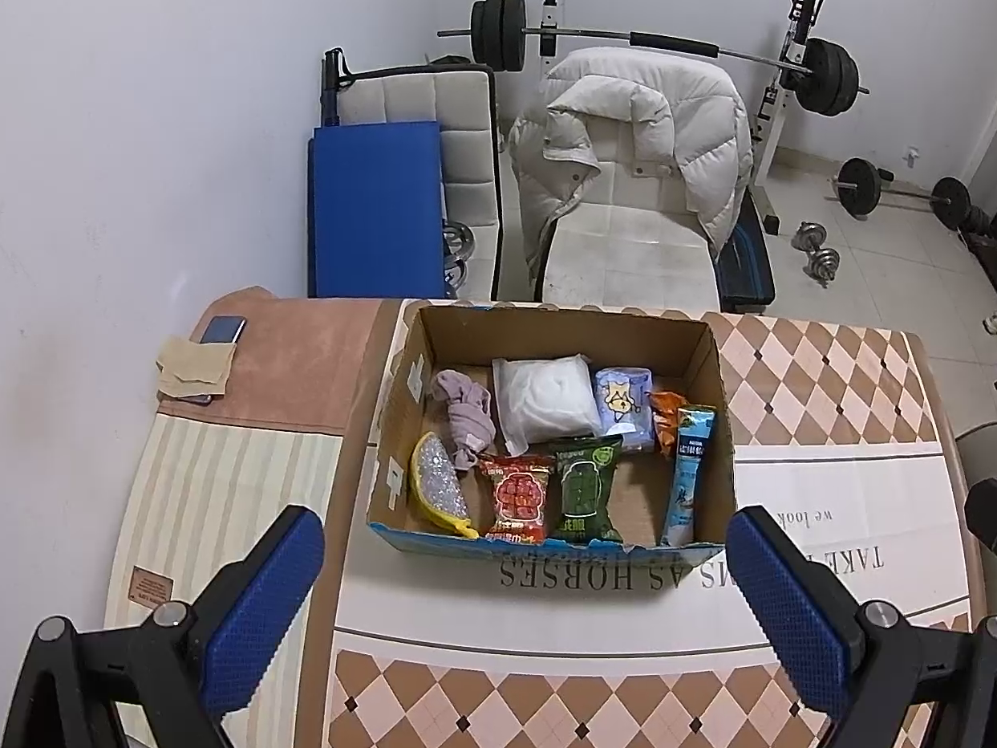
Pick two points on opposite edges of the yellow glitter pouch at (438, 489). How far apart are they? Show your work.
Actual span ~ 5.5 cm
Edge pixels: (412, 500), (459, 482)
Span in the image = sqrt((459 - 412)**2 + (500 - 482)**2) = 50 px
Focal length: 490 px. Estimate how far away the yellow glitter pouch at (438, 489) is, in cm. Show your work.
Depth = focal length * actual span / span in the image = 490 * 5.5 / 50 = 53.9 cm
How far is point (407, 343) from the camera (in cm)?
54.6
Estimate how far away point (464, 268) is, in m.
1.192
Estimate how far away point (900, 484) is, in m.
0.541
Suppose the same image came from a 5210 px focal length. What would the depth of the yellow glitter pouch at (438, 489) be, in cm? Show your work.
Depth = focal length * actual span / span in the image = 5210 * 5.5 / 50 = 573.1 cm
